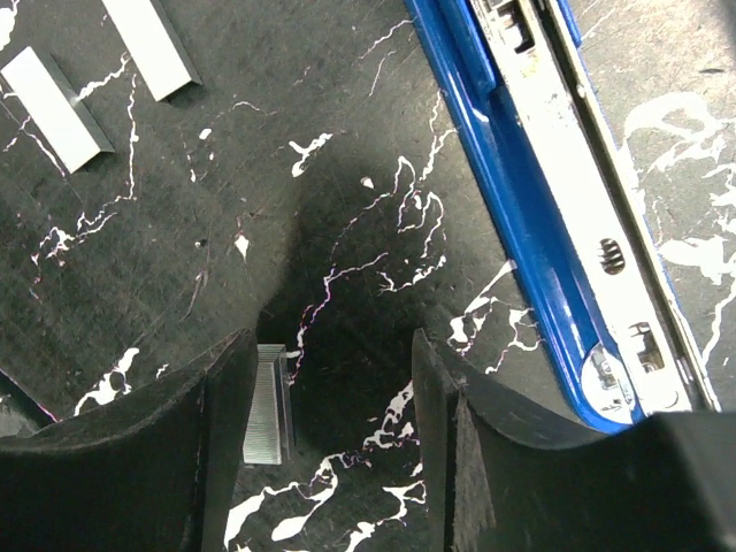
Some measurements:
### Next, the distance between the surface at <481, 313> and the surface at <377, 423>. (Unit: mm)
Around 49 mm.

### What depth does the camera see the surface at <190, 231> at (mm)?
Around 153 mm.

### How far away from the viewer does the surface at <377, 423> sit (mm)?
Around 160 mm.

